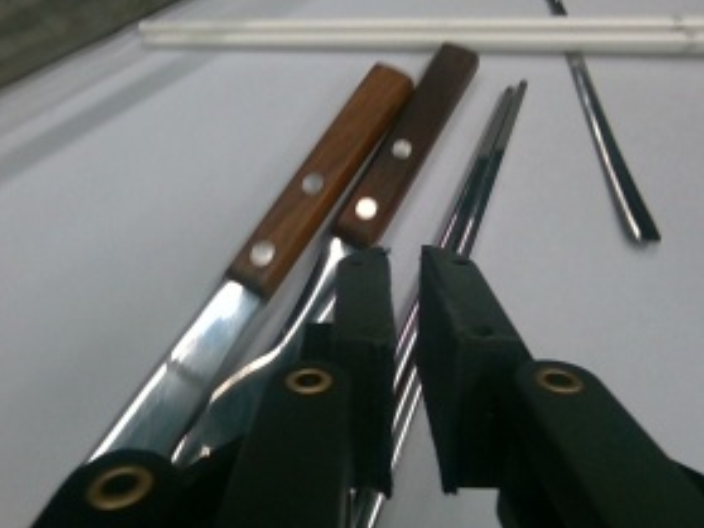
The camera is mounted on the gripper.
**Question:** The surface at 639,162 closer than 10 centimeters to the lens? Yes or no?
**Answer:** no

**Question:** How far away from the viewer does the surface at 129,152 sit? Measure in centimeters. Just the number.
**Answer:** 17.2

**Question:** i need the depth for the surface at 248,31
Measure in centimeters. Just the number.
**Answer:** 20.6

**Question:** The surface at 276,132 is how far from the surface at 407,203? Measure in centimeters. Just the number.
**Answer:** 5.0

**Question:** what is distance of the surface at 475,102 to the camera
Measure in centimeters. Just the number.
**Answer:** 20.1

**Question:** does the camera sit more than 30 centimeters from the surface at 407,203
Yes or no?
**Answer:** no

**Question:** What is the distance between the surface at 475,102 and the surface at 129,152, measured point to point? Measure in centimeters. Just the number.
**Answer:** 12.2

